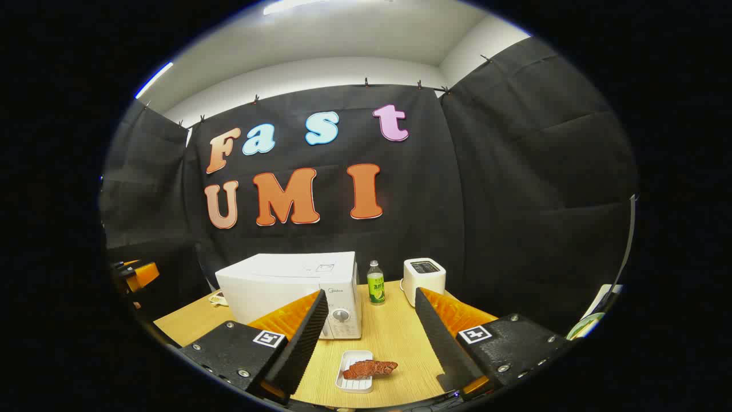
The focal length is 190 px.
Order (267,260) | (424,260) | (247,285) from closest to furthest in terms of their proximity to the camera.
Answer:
(247,285) → (267,260) → (424,260)

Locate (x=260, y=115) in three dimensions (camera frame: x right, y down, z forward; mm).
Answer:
(-712, -713, 893)

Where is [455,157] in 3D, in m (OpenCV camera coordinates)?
(0.550, -0.376, 1.007)

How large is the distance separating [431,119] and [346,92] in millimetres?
600

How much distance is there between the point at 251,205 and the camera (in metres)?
0.876

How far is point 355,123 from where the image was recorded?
3.120 feet

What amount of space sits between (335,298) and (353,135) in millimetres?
913

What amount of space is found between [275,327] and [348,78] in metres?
1.480

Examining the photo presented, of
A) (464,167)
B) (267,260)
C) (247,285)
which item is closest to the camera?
(247,285)

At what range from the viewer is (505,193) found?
71.9cm

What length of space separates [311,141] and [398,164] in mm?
511

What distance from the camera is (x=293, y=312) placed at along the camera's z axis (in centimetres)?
10.1

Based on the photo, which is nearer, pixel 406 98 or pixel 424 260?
pixel 424 260

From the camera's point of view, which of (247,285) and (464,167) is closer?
(247,285)

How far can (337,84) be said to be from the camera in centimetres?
97.9

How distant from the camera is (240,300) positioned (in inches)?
14.84

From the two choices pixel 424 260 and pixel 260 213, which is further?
pixel 260 213

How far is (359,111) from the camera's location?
3.138 feet

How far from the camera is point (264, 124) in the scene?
90.0 cm

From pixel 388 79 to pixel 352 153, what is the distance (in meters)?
0.792

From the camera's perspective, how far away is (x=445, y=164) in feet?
3.251

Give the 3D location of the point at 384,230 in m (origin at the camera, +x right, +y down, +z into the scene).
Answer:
(0.088, 0.125, 0.963)

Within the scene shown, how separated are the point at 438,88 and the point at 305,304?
1613 mm
